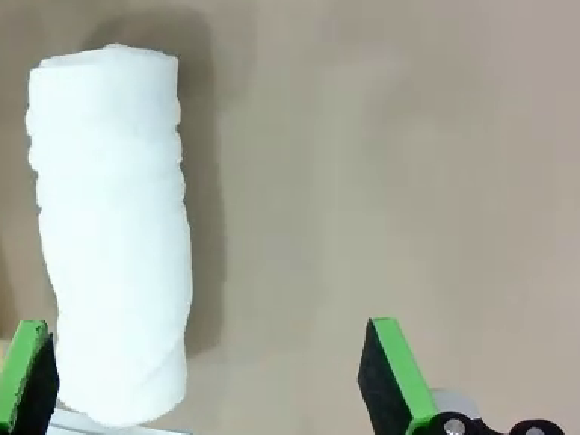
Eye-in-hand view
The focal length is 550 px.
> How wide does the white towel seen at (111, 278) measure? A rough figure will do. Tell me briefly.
Approximately 8 cm.
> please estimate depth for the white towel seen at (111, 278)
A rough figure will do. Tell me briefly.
27 cm.
